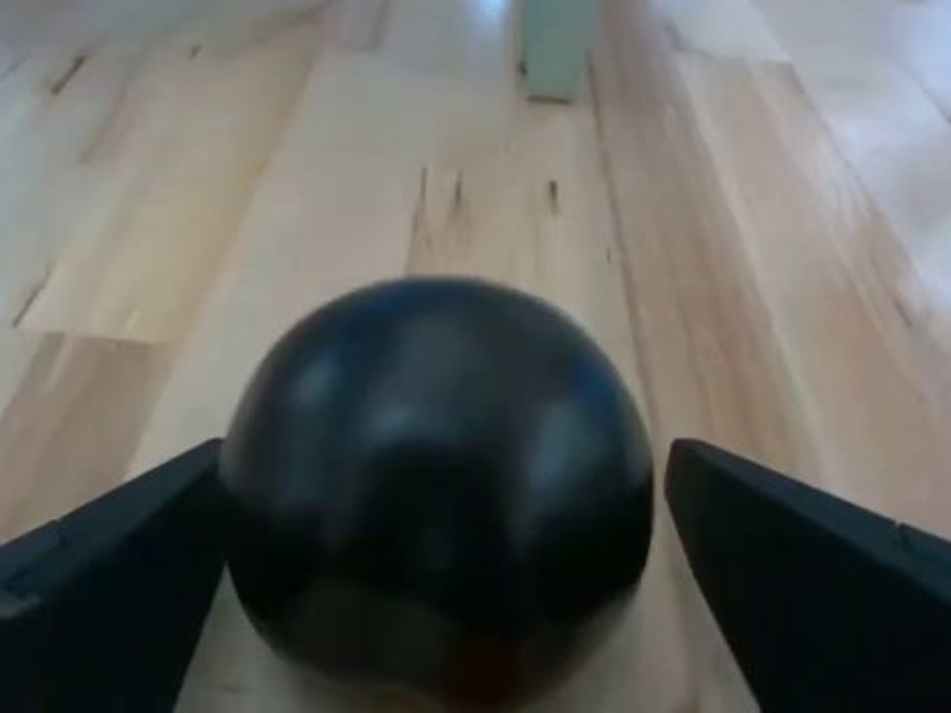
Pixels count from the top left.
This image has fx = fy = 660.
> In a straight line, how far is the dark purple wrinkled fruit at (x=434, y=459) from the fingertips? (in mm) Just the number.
38
